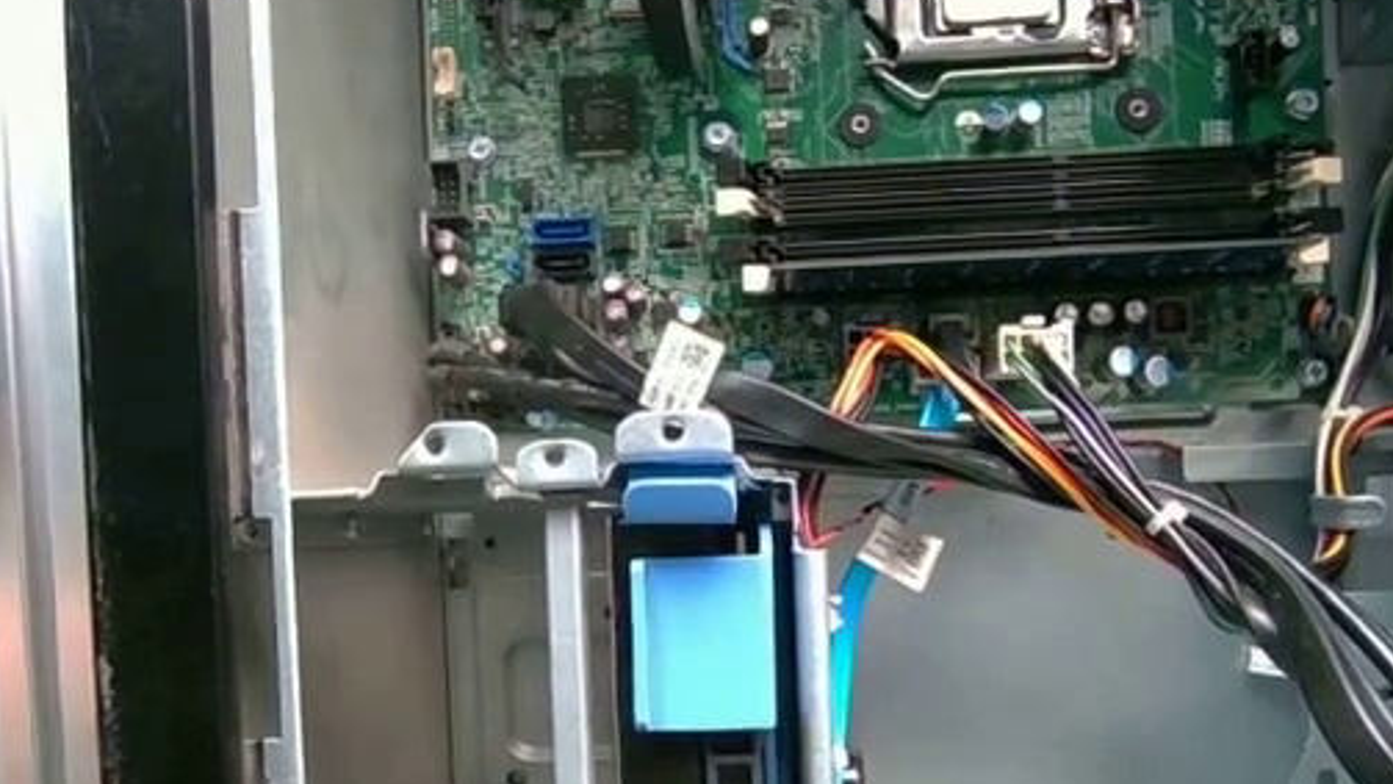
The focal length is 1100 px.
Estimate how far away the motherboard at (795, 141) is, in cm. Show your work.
Physical size ≈ 24.3 cm
Edges: (430, 141), (1325, 141)
Size in pixels = 1325 - 430 = 895 px
Depth = focal length * physical size / size in pixels = 1100 * 24.3 / 895 = 29.9 cm
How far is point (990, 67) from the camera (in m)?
0.296
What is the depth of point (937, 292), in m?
0.293
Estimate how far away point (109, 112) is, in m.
0.150
